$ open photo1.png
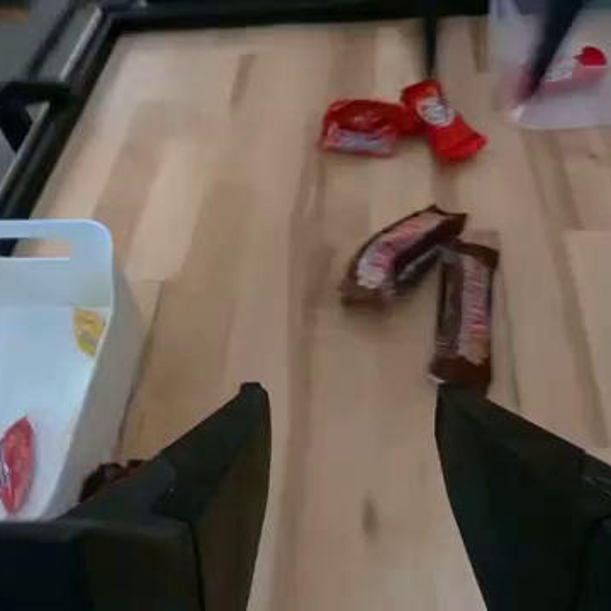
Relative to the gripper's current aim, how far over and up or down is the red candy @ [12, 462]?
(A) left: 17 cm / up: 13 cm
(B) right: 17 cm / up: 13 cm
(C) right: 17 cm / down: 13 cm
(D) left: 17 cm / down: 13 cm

D

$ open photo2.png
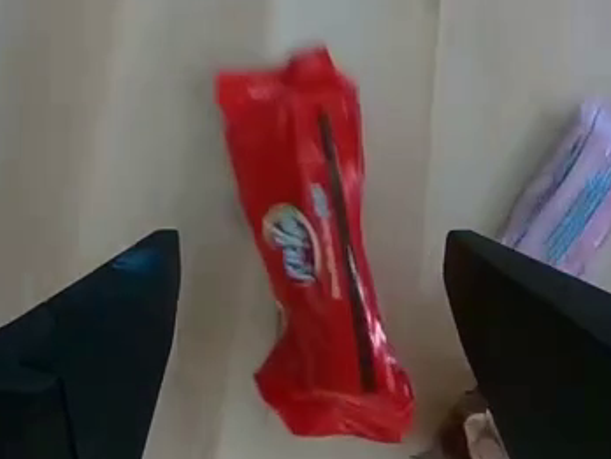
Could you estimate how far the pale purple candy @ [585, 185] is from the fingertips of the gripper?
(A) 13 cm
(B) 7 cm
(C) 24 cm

B

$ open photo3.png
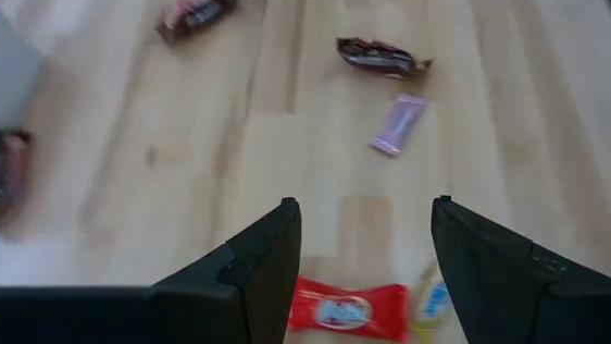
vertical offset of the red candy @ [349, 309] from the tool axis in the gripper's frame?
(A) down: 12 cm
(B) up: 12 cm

A

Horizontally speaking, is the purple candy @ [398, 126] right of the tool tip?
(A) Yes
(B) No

A

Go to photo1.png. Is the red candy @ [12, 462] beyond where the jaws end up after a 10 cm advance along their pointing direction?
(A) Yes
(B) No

A

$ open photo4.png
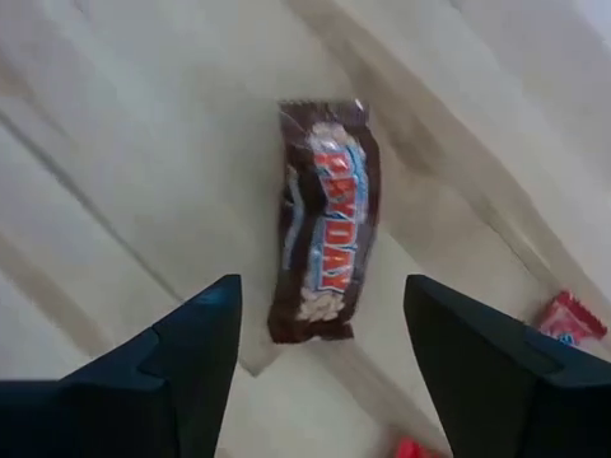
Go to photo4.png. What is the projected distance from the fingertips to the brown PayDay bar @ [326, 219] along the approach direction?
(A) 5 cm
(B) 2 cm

A

